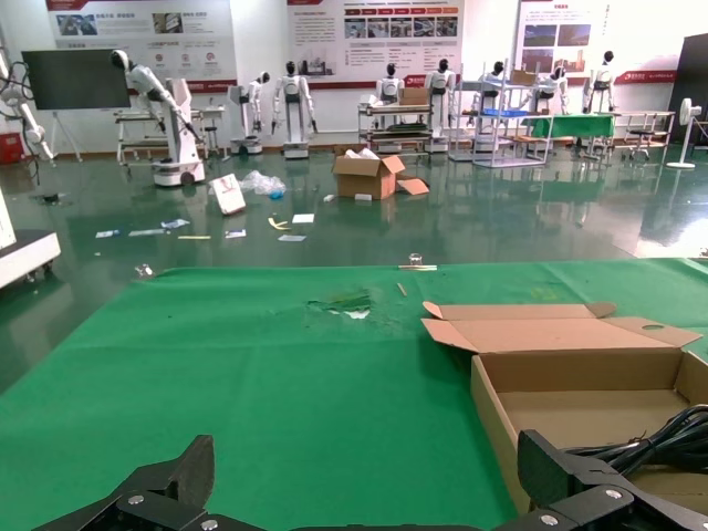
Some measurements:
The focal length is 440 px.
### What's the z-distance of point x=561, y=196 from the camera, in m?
Somewhere near 4.058 meters.

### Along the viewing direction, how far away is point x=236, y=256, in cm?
292.1 centimeters or so.

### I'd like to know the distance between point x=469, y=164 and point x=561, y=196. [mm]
They're about 1546 millimeters apart.

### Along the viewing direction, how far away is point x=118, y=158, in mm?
Around 5589 millimeters.

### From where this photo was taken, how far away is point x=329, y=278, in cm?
77.5 centimeters.

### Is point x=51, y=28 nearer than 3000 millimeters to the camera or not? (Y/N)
N

